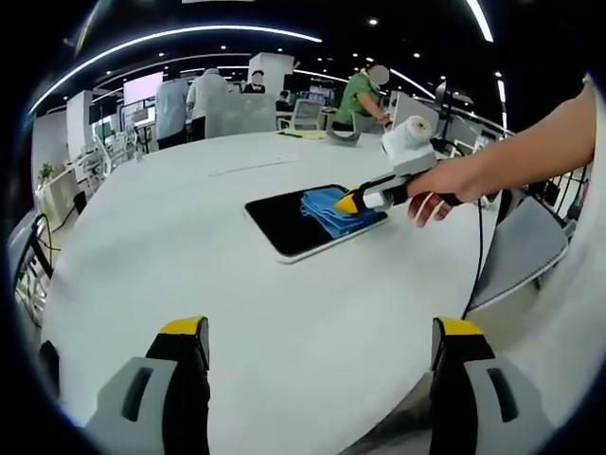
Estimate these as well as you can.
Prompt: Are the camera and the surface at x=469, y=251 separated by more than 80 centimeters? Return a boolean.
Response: False

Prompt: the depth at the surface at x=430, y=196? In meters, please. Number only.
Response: 0.279

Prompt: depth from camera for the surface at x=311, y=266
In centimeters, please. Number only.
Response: 25.7

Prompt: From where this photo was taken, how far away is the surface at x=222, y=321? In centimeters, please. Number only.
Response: 17.7

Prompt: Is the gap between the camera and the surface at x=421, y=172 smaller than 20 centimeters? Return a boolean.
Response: False

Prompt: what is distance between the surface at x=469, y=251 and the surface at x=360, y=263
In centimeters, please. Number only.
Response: 25.5

